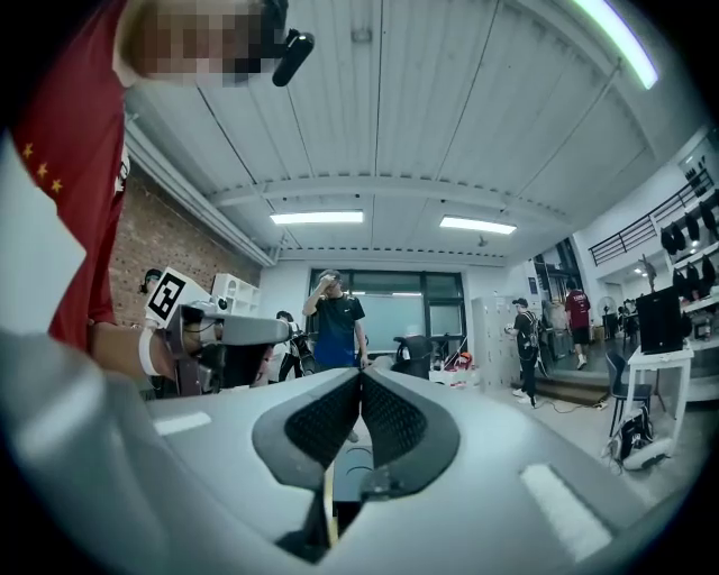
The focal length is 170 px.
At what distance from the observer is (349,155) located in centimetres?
150.3

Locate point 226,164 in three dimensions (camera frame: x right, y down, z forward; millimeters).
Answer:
(-1587, -1418, 1426)

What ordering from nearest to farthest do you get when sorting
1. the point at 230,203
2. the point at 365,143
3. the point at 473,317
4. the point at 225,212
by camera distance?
1. the point at 365,143
2. the point at 230,203
3. the point at 225,212
4. the point at 473,317

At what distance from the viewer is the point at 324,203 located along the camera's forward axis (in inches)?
88.16

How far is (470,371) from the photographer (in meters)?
2.557

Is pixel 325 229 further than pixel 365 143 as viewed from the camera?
Yes

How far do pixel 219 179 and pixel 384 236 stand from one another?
2.732 metres

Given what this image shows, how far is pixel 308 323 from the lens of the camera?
3.665 metres

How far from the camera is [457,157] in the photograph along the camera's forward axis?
4.551 ft

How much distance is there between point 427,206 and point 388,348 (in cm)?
280.7

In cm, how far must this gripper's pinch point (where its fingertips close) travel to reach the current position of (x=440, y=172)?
220.2

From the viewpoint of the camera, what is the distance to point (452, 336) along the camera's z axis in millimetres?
3418

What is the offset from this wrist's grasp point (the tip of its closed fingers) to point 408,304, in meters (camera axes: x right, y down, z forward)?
(1.052, 0.394, 3.569)

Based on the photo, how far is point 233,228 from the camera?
2.166 m

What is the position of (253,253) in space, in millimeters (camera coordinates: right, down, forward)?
(-2061, -604, 2894)

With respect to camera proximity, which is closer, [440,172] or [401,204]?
[440,172]

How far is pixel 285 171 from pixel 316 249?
208.5cm

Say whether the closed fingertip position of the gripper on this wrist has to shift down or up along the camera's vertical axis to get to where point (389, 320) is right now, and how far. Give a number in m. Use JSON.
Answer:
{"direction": "down", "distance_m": 0.725}

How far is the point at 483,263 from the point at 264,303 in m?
5.073

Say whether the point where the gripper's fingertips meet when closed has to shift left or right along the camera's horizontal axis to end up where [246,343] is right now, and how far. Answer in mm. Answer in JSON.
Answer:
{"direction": "left", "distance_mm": 113}

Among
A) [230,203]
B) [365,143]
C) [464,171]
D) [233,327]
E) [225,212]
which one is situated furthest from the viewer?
[225,212]

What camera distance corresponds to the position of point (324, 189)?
1.755 metres

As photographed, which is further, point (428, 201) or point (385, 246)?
point (385, 246)

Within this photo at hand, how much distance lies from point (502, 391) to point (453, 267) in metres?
2.727

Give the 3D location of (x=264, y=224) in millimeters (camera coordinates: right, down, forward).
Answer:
(-1704, -1073, 2661)

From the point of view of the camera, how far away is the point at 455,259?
3467 millimetres

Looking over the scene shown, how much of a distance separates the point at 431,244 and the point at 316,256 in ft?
8.077
